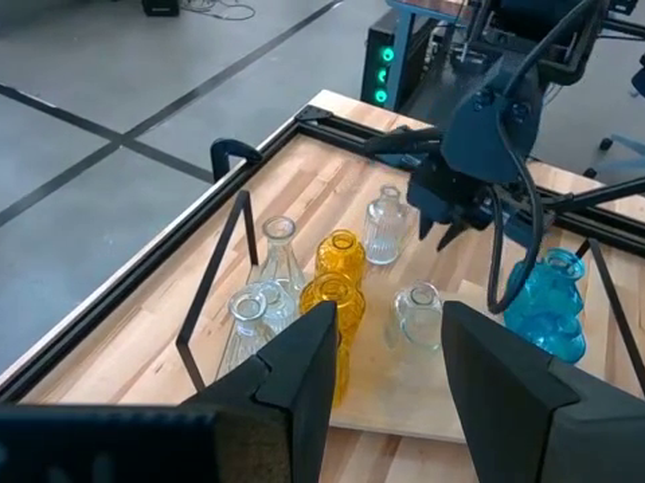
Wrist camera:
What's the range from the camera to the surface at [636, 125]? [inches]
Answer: Around 104.0 inches
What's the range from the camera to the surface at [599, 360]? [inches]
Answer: Around 22.7 inches
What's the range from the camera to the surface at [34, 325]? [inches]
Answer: Around 60.8 inches
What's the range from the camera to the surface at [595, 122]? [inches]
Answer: Around 103.7 inches
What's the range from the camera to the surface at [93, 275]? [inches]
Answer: Around 66.8 inches
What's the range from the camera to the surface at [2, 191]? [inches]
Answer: Around 77.6 inches
